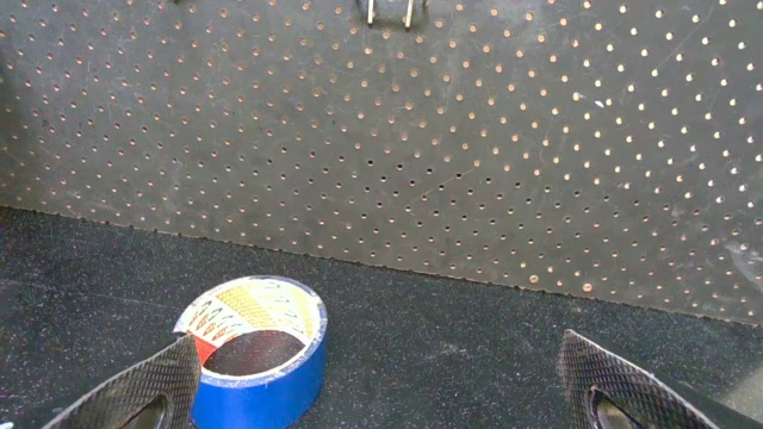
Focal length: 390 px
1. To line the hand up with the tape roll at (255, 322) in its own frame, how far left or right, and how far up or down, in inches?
Left: 3.7 in, then down: 5.1 in
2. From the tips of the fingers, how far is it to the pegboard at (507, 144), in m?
0.261 m
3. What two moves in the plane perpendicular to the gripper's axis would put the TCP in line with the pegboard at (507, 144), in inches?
Right: 4.0 in, then down: 1.0 in
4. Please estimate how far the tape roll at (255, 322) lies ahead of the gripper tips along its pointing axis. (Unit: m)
0.142 m
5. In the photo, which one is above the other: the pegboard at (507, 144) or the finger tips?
The pegboard at (507, 144)
